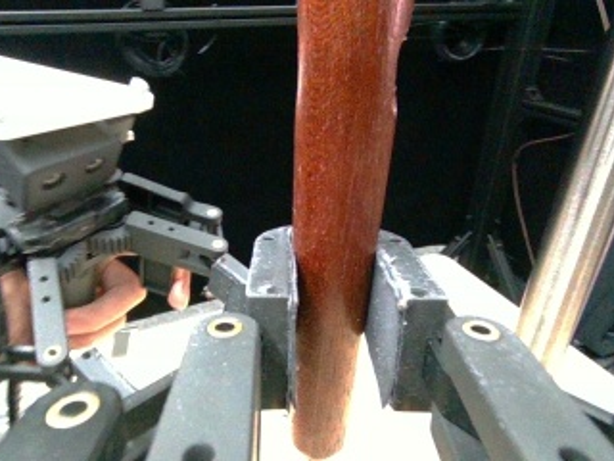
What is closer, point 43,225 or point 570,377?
point 43,225

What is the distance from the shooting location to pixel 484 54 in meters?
1.231

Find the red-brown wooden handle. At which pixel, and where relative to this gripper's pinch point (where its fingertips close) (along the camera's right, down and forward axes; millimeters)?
(346, 193), offset (4, -13, -35)

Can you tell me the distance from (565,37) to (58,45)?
4.080ft

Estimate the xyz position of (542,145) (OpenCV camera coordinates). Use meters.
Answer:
(0.694, -0.253, 1.262)

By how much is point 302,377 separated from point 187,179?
3.310 ft

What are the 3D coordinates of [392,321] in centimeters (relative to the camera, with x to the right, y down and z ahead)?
(1.6, 1.7, 7.8)

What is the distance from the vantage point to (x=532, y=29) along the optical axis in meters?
1.142

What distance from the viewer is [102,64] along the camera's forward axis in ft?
2.863

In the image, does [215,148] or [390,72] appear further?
[215,148]

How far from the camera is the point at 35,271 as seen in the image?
0.166 m

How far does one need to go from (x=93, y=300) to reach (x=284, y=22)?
0.850 metres

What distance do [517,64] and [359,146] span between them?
4.389 feet

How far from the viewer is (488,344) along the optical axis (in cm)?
6.6

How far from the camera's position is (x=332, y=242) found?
8.2 centimetres

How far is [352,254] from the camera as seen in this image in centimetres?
8.4

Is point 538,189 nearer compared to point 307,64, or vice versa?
point 307,64

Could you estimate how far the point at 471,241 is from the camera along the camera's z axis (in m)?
1.487
